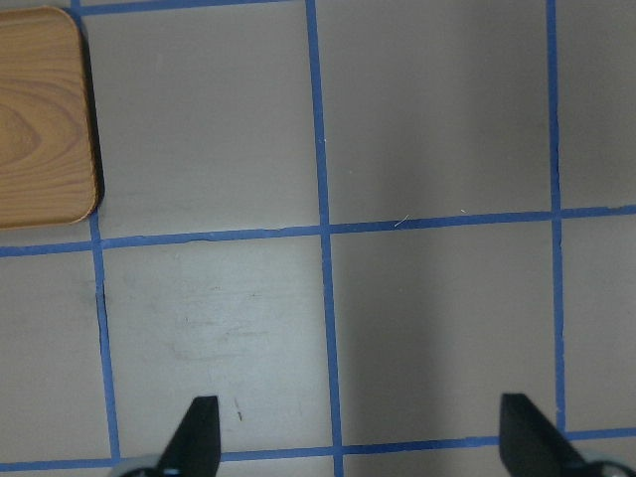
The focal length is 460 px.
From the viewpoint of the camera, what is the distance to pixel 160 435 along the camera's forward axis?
1.636 feet

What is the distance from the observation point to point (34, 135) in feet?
1.563

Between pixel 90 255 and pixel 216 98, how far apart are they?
8.35 inches

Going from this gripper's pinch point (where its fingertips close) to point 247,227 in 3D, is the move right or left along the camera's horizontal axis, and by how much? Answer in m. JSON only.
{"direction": "left", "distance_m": 0.090}

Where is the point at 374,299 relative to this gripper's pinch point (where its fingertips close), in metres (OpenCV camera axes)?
(0.043, 0.007, 0.327)

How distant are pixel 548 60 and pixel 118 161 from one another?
45.6 centimetres

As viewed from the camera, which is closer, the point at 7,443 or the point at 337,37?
the point at 337,37

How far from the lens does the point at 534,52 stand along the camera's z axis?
469 millimetres

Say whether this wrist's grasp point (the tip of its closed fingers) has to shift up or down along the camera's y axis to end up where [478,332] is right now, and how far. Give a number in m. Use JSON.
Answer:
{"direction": "down", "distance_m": 0.042}

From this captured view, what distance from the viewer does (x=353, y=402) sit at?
0.495m

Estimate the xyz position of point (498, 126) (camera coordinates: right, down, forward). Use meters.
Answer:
(0.182, -0.115, 0.474)

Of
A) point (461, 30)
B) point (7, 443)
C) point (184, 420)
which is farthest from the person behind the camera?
point (7, 443)

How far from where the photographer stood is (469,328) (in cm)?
48.8

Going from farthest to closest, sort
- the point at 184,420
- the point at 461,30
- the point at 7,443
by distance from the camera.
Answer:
the point at 7,443 → the point at 461,30 → the point at 184,420

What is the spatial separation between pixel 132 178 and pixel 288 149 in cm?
16.6

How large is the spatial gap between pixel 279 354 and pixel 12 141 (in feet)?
1.173

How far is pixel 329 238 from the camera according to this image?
483 mm

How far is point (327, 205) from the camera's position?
0.481m

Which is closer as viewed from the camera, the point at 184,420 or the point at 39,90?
the point at 184,420

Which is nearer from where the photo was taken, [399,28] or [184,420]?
[184,420]

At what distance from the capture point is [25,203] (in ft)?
1.578

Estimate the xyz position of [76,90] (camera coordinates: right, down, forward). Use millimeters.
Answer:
(-254, -151, 473)

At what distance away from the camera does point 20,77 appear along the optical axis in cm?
47.3

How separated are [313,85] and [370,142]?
0.270ft

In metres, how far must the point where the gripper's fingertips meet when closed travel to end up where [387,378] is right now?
0.349

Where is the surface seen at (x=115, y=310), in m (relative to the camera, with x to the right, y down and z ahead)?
(-0.221, 0.078, 0.490)

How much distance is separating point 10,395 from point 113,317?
14.5 centimetres
